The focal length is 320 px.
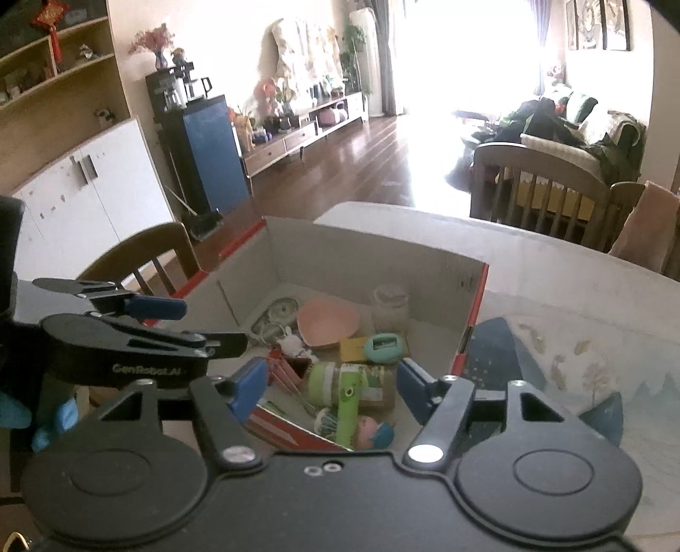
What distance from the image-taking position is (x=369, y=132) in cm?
361.3

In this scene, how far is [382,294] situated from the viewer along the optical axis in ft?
1.068

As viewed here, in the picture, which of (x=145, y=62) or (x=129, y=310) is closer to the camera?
(x=129, y=310)

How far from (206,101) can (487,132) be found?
2.084 meters

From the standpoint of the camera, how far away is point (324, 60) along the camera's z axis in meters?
3.110

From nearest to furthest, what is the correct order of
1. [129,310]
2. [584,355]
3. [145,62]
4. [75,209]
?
[129,310], [584,355], [75,209], [145,62]

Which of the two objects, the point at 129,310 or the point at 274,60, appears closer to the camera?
the point at 129,310

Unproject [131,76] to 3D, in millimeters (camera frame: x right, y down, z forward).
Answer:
(-1415, -1494, 1486)

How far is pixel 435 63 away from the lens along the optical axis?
3569 millimetres

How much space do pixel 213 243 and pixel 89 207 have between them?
92.4 cm

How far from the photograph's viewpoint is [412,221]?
560 millimetres

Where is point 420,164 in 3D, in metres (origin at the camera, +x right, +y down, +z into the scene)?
(0.805, -1.179, 2.716)

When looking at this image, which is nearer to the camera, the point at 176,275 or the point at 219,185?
the point at 176,275

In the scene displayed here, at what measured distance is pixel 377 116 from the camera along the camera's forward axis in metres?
4.249

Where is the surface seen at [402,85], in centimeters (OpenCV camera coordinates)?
(104.7, -315.2, 405.9)

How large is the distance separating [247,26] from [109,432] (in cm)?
339.5

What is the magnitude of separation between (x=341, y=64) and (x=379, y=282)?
437.8 centimetres

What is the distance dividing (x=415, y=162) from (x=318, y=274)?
8.872ft

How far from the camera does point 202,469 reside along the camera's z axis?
0.168 ft

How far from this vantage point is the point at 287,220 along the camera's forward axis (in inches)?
15.40

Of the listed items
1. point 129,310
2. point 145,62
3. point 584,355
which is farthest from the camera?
point 145,62

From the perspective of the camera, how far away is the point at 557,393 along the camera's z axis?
277mm

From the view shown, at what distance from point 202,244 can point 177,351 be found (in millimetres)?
2163
